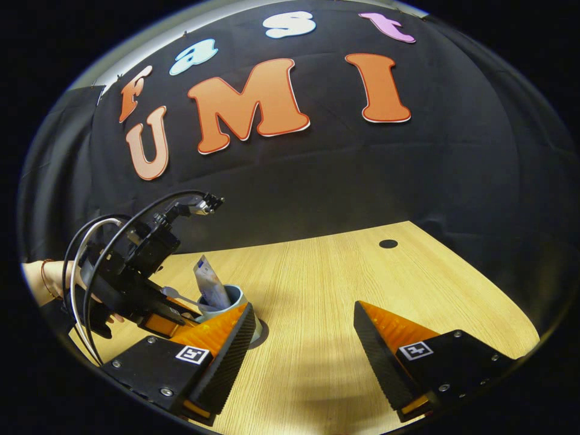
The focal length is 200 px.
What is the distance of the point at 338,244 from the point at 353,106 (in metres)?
0.442

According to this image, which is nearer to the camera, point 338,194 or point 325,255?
point 325,255

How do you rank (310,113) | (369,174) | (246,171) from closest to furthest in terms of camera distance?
1. (310,113)
2. (369,174)
3. (246,171)

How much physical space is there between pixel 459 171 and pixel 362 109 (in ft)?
1.286

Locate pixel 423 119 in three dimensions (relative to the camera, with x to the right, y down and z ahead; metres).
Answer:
(0.387, -0.333, 0.396)

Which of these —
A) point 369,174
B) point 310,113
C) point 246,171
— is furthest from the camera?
point 246,171

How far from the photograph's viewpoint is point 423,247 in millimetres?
375

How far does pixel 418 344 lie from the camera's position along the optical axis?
59 millimetres

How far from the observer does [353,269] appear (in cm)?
38.1

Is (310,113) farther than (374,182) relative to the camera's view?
No

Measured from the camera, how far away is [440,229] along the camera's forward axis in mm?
527

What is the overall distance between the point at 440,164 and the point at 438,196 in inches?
4.71

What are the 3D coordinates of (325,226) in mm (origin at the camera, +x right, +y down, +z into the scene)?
(110, 31, 598)

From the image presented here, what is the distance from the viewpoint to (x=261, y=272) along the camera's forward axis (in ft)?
1.499

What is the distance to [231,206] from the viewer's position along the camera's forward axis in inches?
24.29

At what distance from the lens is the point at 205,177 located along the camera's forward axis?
1.928ft

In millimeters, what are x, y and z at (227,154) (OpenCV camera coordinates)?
(-192, -217, 543)

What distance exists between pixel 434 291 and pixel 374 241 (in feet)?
0.835

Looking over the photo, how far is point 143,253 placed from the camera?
0.178 metres

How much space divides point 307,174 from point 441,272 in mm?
438

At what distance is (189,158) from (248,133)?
0.761 ft

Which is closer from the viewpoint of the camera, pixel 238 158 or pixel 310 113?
pixel 310 113

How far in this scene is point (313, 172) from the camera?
1.746ft
